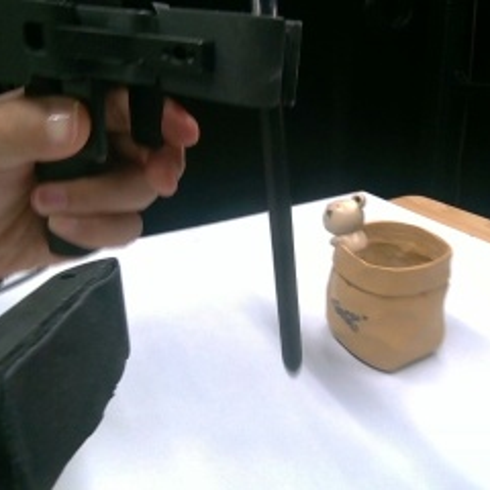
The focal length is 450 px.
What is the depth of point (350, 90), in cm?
130.0
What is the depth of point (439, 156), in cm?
142.0
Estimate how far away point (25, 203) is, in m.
0.204
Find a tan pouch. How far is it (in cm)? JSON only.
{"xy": [386, 295], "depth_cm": 26.6}
